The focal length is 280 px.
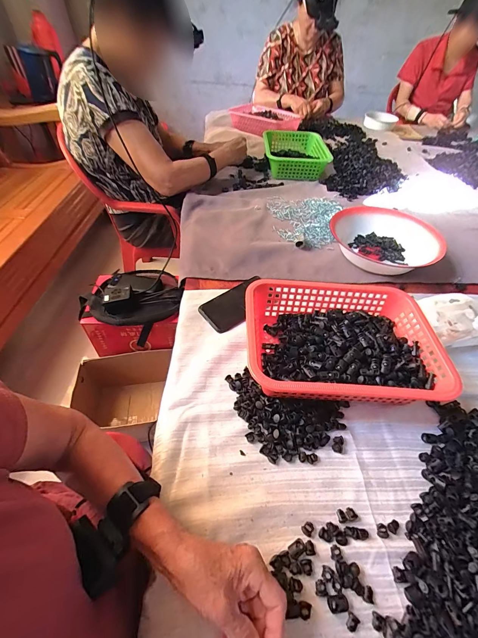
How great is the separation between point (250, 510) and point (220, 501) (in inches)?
1.54

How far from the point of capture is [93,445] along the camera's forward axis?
1.071 ft

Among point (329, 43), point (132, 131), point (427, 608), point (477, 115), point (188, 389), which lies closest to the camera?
point (427, 608)

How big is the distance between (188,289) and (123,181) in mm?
443

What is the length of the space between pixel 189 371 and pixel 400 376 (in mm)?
330

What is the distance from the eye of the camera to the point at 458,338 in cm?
49.4

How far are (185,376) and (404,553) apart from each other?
356mm

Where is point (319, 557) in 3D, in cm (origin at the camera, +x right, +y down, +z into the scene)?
(9.2, 27.3, 32.4)

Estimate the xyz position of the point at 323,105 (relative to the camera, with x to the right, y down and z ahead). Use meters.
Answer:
(0.411, -1.045, 1.388)

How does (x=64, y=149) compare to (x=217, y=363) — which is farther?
(x=64, y=149)

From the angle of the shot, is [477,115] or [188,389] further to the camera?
[477,115]

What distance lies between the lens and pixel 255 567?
10.56 inches

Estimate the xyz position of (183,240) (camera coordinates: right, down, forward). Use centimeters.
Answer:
(-14.1, -19.9, 72.1)

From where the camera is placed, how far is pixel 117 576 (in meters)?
0.28

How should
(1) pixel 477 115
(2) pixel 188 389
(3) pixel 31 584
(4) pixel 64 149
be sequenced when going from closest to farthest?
1. (3) pixel 31 584
2. (2) pixel 188 389
3. (4) pixel 64 149
4. (1) pixel 477 115

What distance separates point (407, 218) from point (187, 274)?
548 millimetres

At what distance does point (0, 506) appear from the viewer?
202mm

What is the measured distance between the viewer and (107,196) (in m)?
0.82

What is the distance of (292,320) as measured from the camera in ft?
1.68

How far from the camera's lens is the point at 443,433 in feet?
1.36

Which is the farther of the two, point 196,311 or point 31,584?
point 196,311

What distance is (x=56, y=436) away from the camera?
0.963 feet

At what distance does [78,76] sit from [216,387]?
74.3cm
